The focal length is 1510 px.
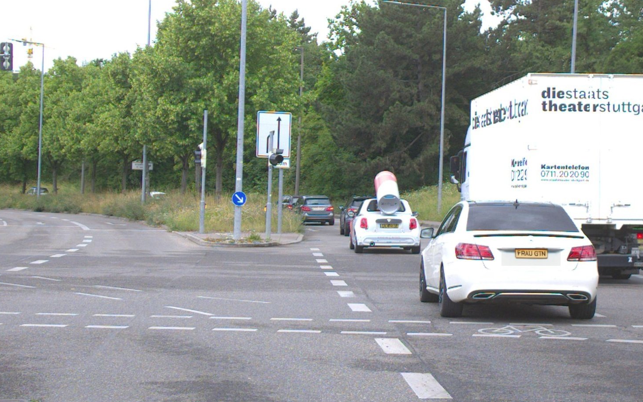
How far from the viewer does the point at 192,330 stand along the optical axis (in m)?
16.2

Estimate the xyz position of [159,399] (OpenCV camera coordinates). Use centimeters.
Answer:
(-118, 143, 1095)

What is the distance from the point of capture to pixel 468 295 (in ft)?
57.2

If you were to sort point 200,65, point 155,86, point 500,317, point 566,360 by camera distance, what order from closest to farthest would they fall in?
point 566,360 < point 500,317 < point 200,65 < point 155,86

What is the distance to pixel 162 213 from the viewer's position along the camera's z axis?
62080mm

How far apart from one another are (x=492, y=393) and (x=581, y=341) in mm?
4461

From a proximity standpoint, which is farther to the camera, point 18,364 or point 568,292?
point 568,292

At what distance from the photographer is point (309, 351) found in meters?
14.2

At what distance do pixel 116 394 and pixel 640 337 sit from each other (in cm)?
714

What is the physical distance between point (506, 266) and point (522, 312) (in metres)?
2.83

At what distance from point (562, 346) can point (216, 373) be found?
4318mm

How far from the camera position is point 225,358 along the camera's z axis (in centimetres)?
1339

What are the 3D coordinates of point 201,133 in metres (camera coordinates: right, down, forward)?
(-4.88, -2.71, 61.44)

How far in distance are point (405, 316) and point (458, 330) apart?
1.92m

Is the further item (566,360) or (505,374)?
(566,360)

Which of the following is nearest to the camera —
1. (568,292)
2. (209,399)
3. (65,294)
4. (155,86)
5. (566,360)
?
(209,399)

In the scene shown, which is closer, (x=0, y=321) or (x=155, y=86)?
(x=0, y=321)

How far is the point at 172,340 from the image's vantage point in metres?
15.1

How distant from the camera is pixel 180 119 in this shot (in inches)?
2384

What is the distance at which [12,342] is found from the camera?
47.7 ft

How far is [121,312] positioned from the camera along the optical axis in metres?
18.5

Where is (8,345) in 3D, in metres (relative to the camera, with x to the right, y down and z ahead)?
(-2.97, 1.36, 14.26)

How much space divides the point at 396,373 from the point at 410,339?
2.96 meters
